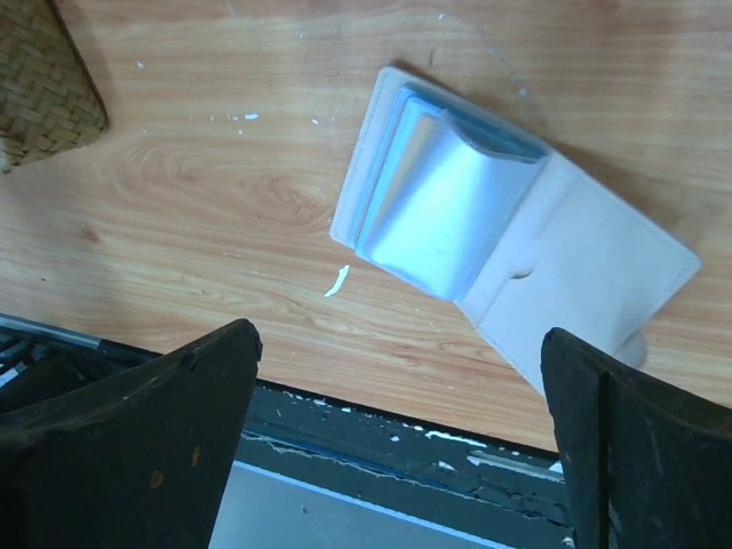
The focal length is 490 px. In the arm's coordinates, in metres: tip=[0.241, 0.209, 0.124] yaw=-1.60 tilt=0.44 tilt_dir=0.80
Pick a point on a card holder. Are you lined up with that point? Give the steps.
Card holder: at (470, 211)
Going straight down, the gripper lands at: (469, 209)
Offset right in the image ≈ 0.000 m
Offset up in the image ≈ -0.001 m
Image right, in the arm's axes = (cos(yaw), sin(yaw)) = (cos(-1.60), sin(-1.60)) = (-0.029, -1.000)
Image up, in the arm's axes = (-sin(yaw), cos(yaw)) = (1.000, -0.029)
Move = offset right × image right + offset up × image up = 0.000 × (-0.029, -1.000) + (-0.001) × (1.000, -0.029) = (-0.001, 0.000) m
New position = tip + move = (0.241, 0.209) + (-0.001, 0.000) = (0.240, 0.209) m
Length of the move = √((-0.001)² + 0.000²) = 0.001 m
Lined up (within 0.02 m)? 0.001 < 0.02, so yes
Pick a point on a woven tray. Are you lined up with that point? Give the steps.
Woven tray: at (20, 108)
Going straight down, the gripper lands at: (469, 209)
Offset right in the image ≈ -0.225 m
Offset up in the image ≈ 0.035 m
Image right, in the arm's axes = (cos(yaw), sin(yaw)) = (cos(-1.60), sin(-1.60)) = (-0.029, -1.000)
Image up, in the arm's axes = (-sin(yaw), cos(yaw)) = (1.000, -0.029)
Move = offset right × image right + offset up × image up = -0.225 × (-0.029, -1.000) + 0.035 × (1.000, -0.029) = (0.042, 0.224) m
New position = tip + move = (0.241, 0.209) + (0.042, 0.224) = (0.283, 0.433) m
Length of the move = √(0.042² + 0.224²) = 0.228 m
Lined up (within 0.02 m)? 0.228 ≥ 0.02, so no
